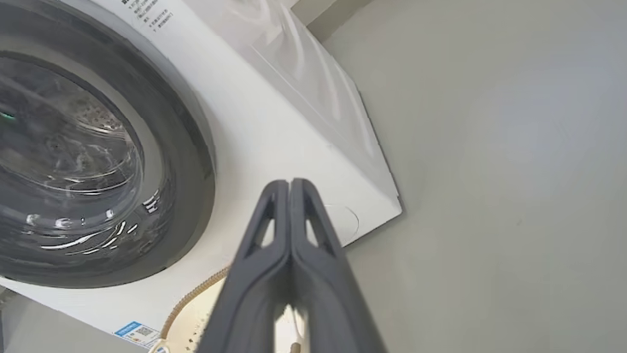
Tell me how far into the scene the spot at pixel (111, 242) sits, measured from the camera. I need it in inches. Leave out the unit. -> 23.6
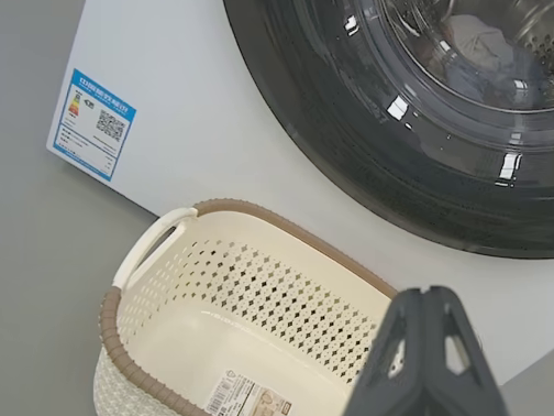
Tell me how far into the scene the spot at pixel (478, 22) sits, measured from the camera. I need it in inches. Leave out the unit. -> 17.6
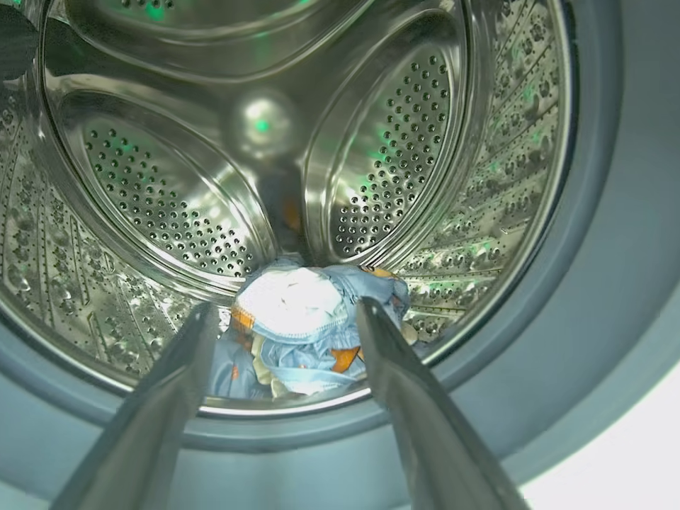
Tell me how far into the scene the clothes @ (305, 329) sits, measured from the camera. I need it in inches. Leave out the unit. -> 10.4
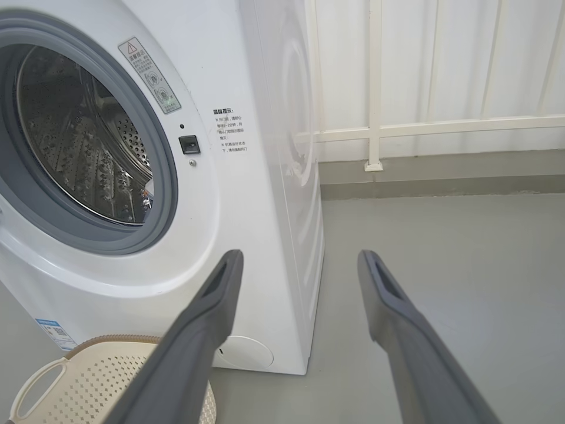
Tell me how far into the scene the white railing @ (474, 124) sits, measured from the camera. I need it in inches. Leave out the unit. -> 39.3
